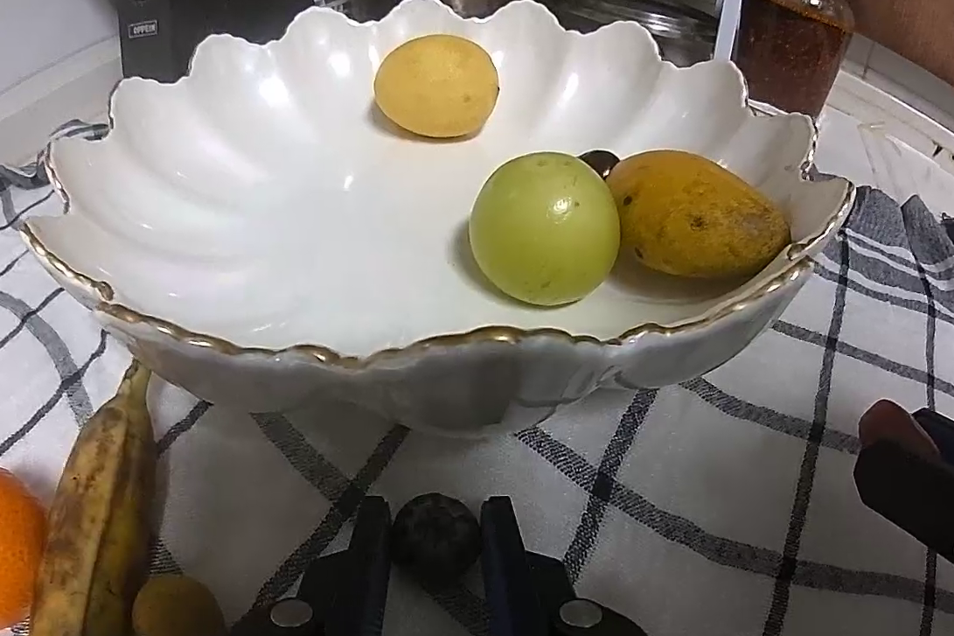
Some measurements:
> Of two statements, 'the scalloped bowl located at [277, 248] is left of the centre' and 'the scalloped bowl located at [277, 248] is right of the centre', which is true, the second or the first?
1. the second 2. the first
2
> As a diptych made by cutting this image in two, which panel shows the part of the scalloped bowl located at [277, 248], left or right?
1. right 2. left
2
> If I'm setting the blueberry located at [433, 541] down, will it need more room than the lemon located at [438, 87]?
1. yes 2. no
2
